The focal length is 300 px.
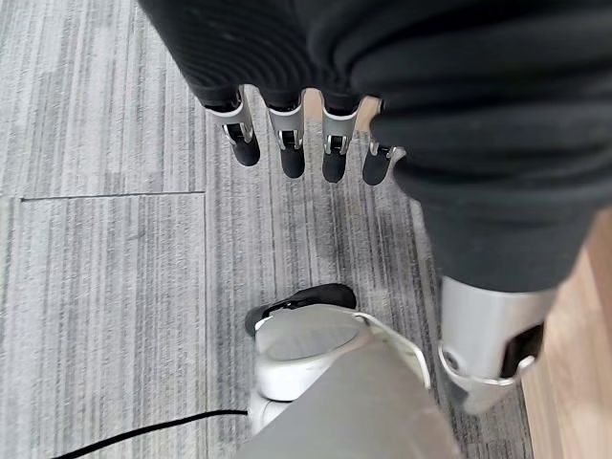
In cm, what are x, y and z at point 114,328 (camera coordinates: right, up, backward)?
(-31.8, -13.2, -48.4)

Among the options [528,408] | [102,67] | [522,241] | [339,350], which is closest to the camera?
[522,241]

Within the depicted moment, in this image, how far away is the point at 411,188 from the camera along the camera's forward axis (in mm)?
66

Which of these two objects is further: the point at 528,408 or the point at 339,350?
the point at 528,408

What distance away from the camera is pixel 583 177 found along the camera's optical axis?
0.05m

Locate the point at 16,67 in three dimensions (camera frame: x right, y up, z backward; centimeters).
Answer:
(-56.1, 34.0, -56.0)

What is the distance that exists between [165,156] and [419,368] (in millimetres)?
544

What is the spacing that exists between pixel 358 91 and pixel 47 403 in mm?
638

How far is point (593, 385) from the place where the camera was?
0.44m

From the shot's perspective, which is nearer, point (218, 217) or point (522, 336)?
point (522, 336)

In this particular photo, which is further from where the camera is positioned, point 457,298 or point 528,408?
point 528,408

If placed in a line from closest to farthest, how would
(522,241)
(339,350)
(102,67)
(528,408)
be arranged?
(522,241) < (339,350) < (528,408) < (102,67)

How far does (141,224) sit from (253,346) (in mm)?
283

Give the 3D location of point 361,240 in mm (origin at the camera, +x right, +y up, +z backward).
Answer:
(87, 10, -527)

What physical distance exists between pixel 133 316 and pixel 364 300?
38.0cm

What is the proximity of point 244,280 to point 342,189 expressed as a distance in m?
0.24

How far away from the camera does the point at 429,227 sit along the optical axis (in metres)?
0.07

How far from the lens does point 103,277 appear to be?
496 millimetres

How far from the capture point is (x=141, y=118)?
0.55 metres

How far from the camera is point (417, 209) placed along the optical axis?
0.54 m

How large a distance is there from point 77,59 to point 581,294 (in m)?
0.97

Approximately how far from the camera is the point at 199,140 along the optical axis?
548 mm

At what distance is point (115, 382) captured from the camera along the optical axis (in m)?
0.47
